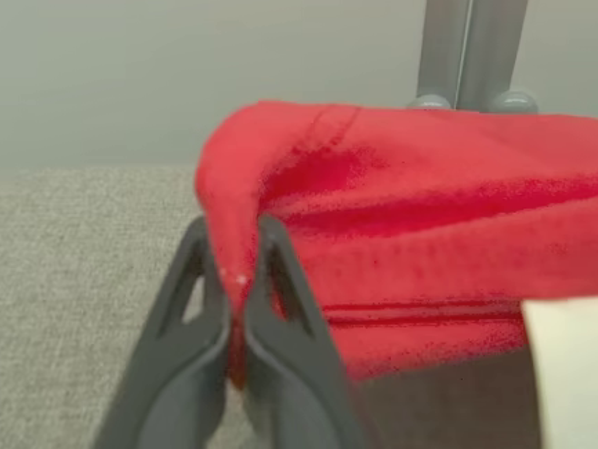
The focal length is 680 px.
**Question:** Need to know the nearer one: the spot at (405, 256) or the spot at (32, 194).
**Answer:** the spot at (405, 256)

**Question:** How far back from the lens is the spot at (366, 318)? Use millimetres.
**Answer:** 103mm

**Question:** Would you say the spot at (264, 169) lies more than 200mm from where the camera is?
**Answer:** no

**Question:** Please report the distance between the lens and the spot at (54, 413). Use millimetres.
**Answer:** 145mm

